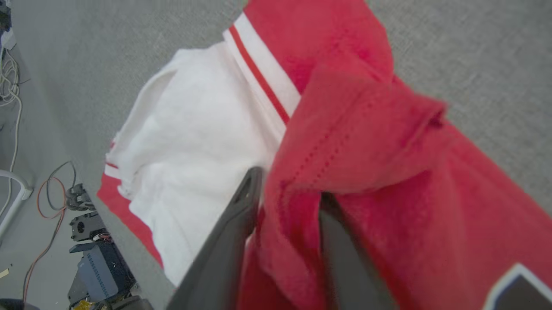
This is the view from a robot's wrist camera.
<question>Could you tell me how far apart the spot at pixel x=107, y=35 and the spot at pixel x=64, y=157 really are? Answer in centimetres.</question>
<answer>About 13.9 cm.</answer>
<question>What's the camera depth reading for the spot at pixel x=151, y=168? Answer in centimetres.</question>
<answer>Depth: 13.3 cm.</answer>
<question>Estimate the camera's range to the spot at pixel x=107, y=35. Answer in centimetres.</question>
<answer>17.3 cm or so.</answer>
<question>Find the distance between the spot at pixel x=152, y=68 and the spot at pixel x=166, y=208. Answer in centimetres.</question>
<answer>About 9.8 cm, straight-line.</answer>
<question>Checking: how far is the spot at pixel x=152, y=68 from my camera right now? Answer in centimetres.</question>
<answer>14.8 cm or so.</answer>
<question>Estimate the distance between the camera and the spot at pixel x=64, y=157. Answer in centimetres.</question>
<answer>Roughly 21.5 cm.</answer>
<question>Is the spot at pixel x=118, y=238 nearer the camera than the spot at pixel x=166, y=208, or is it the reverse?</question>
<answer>The spot at pixel x=166, y=208, it seems.</answer>
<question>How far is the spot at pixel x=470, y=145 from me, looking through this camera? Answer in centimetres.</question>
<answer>8.1 cm, roughly.</answer>
